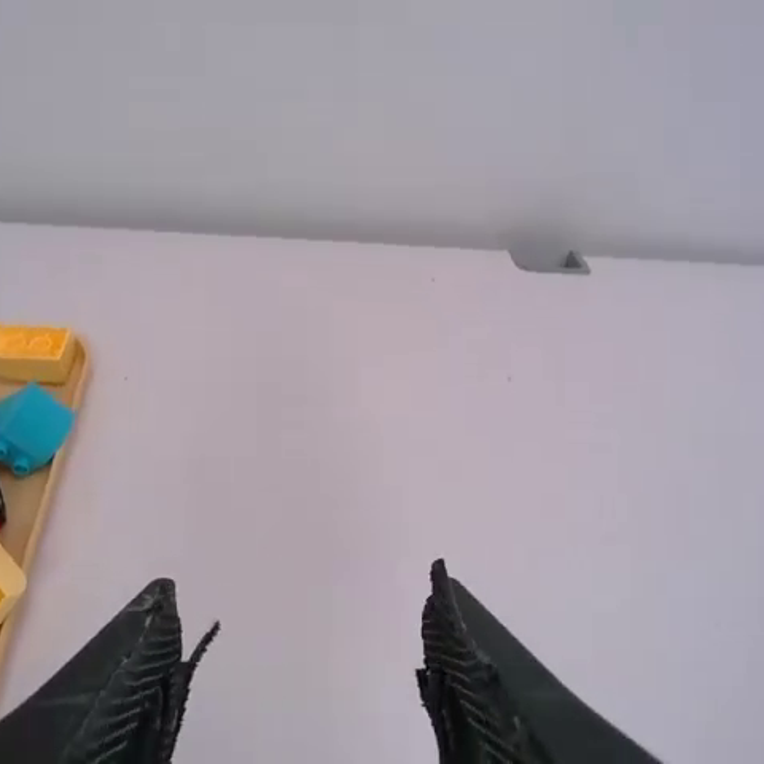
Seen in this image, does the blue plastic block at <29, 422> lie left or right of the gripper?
Left
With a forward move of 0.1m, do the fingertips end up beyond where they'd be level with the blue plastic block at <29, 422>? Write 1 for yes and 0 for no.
0
